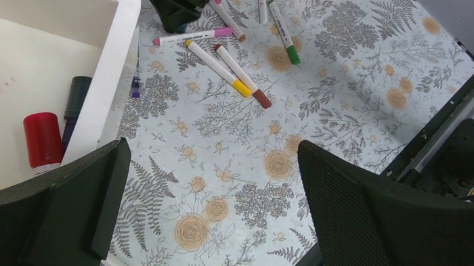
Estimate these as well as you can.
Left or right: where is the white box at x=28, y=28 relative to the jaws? Confirmed: left.
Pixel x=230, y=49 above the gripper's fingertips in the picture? Yes.
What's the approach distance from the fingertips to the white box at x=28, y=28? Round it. 11 cm more.
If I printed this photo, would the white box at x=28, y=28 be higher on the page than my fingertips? Yes.
